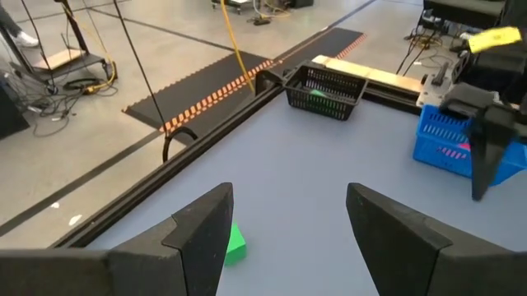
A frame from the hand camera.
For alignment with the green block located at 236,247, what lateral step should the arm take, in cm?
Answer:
Left 4.4 centimeters
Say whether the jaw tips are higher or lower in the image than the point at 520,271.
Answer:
Higher
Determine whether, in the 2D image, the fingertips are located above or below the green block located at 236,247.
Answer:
Above
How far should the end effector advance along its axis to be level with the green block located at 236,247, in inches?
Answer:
6.0 inches
